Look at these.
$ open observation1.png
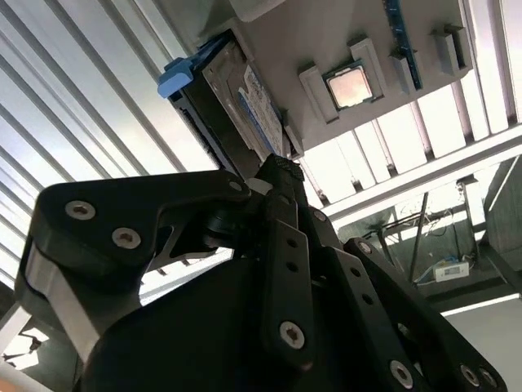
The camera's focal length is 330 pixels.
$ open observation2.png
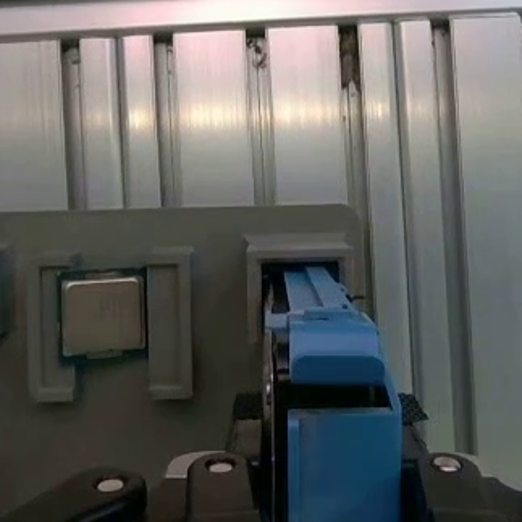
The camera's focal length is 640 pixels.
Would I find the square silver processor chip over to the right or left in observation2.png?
left
